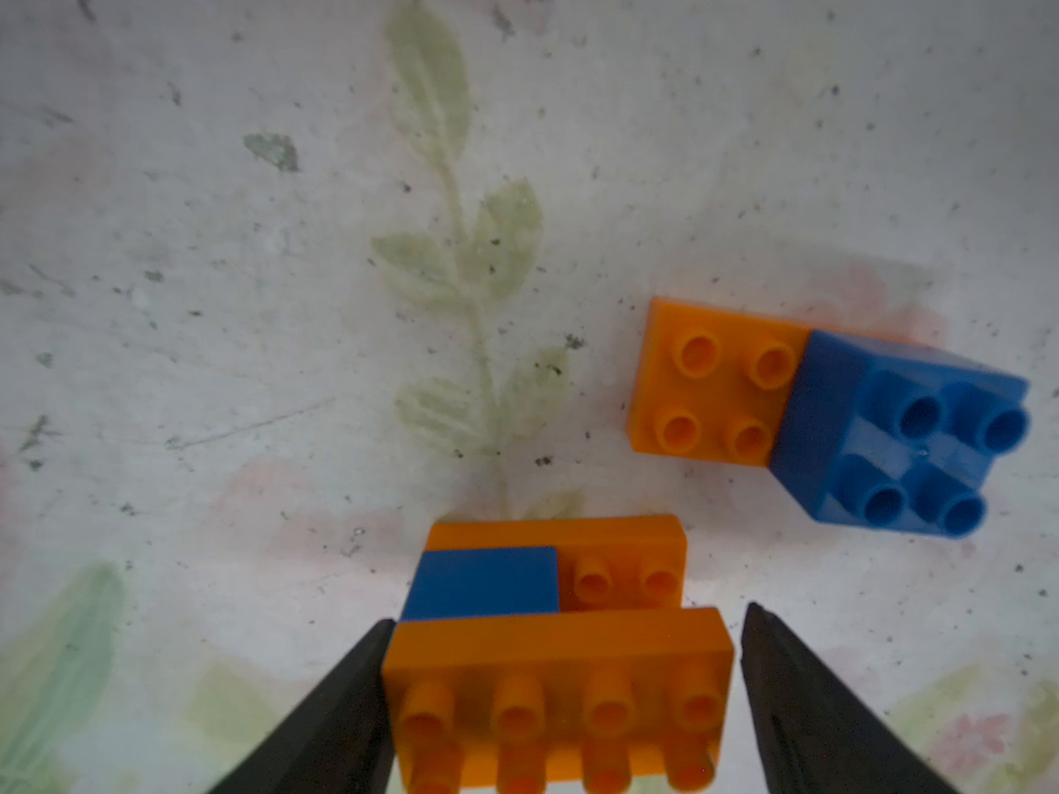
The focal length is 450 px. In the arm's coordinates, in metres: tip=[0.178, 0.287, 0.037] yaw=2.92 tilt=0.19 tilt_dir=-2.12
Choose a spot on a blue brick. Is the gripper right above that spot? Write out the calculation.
Blue brick: at (495, 582)
Spot straight below the gripper: (574, 641)
Error right in the image ≈ -0.017 m
Error up in the image ≈ 0.010 m
Image right, in the arm's axes = (cos(yaw), sin(yaw)) = (cos(2.92), sin(2.92)) = (-0.976, 0.220)
Image up, in the arm's axes = (-sin(yaw), cos(yaw)) = (-0.220, -0.976)
Move = error right * image right + error up * image up = -0.017 * (-0.976, 0.220) + 0.010 * (-0.220, -0.976) = (0.014, -0.013) m
Target = tip + move = (0.178, 0.287) + (0.014, -0.013) = (0.192, 0.274) m
Length of the move = sqrt(0.014^2 + (-0.013)^2) = 0.019 m
Lined up (within 0.02 m)? 0.019 < 0.02, so yes
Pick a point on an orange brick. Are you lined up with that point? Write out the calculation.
Orange brick: at (717, 360)
Spot straight below the gripper: (574, 641)
Error right in the image ≈ 0.029 m
Error up in the image ≈ 0.055 m
Image right, in the arm's axes = (cos(yaw), sin(yaw)) = (cos(2.92), sin(2.92)) = (-0.976, 0.220)
Image up, in the arm's axes = (-sin(yaw), cos(yaw)) = (-0.220, -0.976)
Move = error right * image right + error up * image up = 0.029 * (-0.976, 0.220) + 0.055 * (-0.220, -0.976) = (-0.040, -0.047) m
Target = tip + move = (0.178, 0.287) + (-0.040, -0.047) = (0.138, 0.240) m
Length of the move = sqrt((-0.040)^2 + (-0.047)^2) = 0.062 m
Lined up (within 0.02 m)? 0.062 >= 0.02, so no
